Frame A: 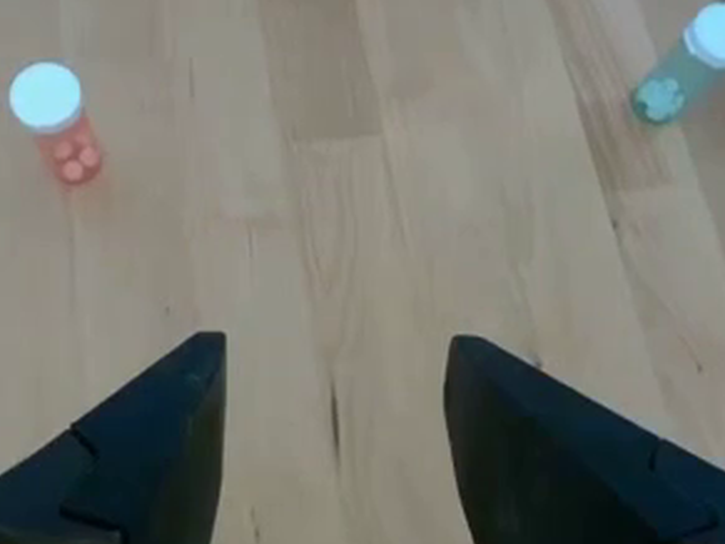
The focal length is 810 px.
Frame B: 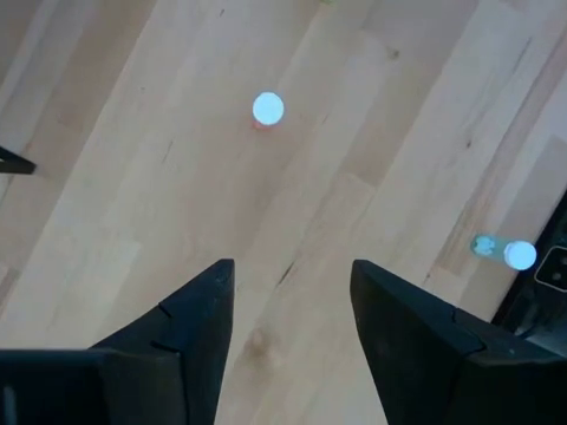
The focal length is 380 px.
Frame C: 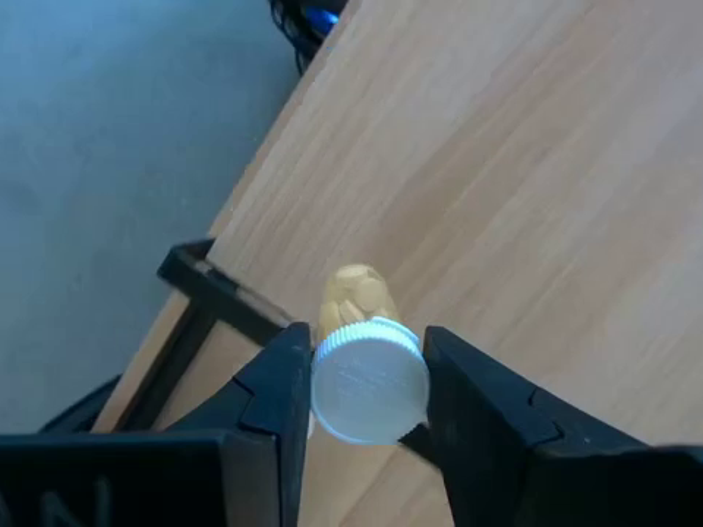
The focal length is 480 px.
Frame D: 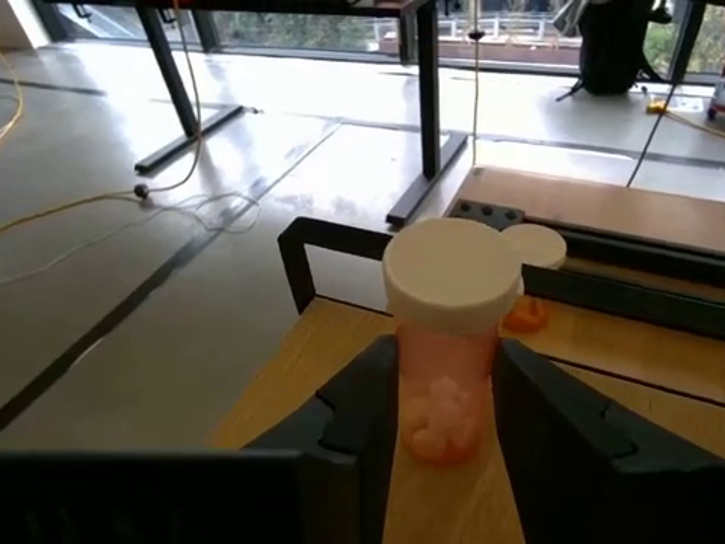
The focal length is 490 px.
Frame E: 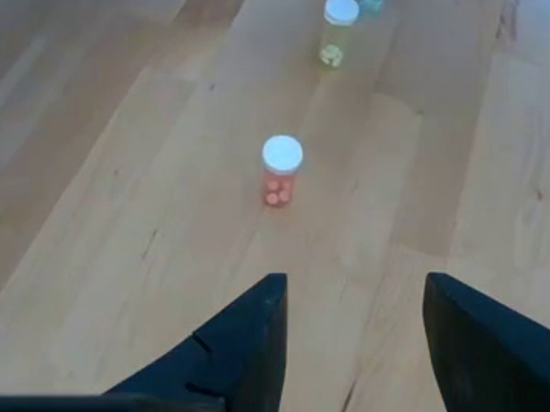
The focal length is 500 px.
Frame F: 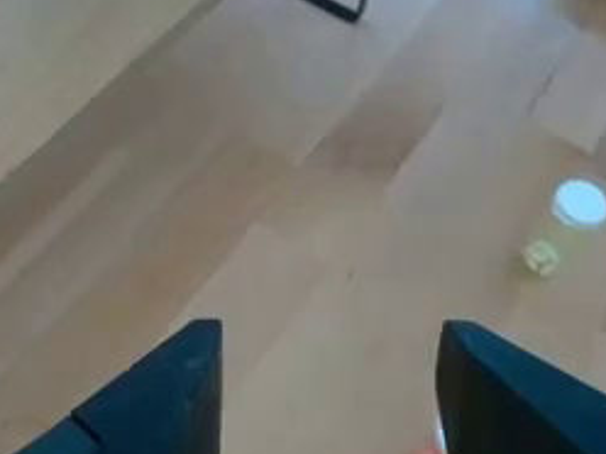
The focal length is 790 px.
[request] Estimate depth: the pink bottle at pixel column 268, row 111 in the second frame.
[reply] 33.1 cm
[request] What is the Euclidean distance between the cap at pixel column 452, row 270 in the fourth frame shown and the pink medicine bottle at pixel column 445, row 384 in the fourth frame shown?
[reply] 2.7 cm
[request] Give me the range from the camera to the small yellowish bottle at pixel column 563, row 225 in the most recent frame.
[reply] 41.4 cm
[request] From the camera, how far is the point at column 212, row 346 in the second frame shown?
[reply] 8.5 cm
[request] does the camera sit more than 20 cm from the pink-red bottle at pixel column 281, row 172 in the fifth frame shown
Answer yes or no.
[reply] yes
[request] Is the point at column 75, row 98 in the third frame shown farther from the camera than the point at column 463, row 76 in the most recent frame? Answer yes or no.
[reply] yes
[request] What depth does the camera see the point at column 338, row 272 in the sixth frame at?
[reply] 43.7 cm
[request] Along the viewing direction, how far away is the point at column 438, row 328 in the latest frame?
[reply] 42.6 cm
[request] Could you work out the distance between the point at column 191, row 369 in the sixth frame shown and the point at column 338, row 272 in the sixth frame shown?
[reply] 35.0 cm
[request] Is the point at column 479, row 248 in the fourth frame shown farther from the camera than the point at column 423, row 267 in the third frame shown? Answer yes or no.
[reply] no
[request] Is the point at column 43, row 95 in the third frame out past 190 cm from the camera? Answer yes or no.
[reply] no
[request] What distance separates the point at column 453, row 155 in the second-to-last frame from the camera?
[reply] 41.6 cm
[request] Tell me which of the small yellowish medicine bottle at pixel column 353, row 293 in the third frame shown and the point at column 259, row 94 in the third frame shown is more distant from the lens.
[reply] the point at column 259, row 94 in the third frame shown
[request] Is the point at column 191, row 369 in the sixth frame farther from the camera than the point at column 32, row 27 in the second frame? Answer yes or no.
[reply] no
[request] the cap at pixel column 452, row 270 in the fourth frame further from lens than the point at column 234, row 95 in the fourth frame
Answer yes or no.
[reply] no
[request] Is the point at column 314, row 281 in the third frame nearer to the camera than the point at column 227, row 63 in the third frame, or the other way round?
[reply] the point at column 314, row 281 in the third frame
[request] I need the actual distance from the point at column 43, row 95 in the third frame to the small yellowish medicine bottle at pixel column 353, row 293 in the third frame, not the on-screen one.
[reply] 133.6 cm
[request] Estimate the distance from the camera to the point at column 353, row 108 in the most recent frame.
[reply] 50.8 cm
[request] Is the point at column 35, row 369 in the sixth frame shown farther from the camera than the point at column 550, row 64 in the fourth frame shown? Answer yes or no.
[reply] no
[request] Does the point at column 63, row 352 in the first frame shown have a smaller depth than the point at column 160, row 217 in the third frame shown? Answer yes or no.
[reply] yes
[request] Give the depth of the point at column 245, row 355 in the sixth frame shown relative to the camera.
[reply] 40.0 cm
